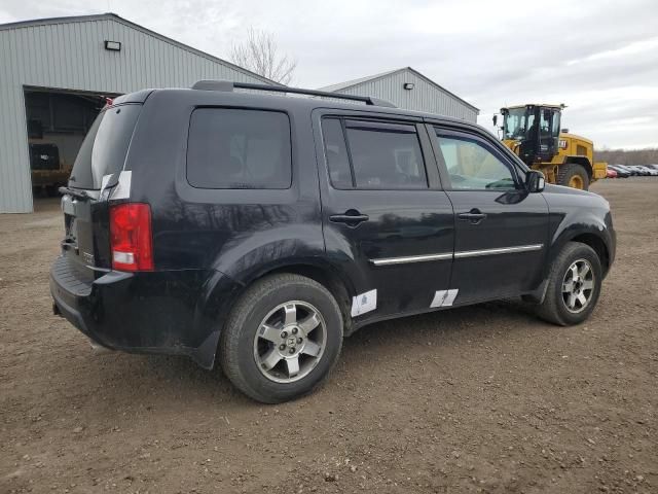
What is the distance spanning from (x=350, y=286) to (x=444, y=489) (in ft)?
4.41

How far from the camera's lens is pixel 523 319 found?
4.74 m

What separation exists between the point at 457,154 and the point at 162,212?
2.34 m

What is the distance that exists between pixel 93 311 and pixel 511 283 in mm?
3147

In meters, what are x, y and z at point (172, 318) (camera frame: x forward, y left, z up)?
(2.73, 0.86, -0.39)

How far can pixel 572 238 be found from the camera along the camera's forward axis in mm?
4449

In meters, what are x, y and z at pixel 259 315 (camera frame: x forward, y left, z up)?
(2.90, 0.40, -0.40)

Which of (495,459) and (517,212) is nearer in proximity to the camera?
(495,459)

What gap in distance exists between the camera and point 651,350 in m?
3.94

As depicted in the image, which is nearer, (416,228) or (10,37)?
(416,228)

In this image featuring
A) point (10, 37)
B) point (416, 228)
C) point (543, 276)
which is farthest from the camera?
point (10, 37)

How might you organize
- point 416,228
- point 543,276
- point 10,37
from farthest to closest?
point 10,37, point 543,276, point 416,228

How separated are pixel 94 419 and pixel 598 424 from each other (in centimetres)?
291

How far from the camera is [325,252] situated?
3.08 metres

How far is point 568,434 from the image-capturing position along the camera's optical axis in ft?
9.01

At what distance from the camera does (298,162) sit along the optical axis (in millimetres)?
3092

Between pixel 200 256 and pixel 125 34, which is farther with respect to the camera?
pixel 125 34

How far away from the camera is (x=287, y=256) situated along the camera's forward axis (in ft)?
9.68

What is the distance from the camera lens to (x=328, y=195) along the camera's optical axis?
10.3 ft

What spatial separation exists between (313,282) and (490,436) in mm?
1330

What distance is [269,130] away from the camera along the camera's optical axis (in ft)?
10.0

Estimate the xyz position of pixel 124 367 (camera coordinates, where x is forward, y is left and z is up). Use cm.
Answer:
(364, 148, -88)

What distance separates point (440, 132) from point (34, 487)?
3329mm
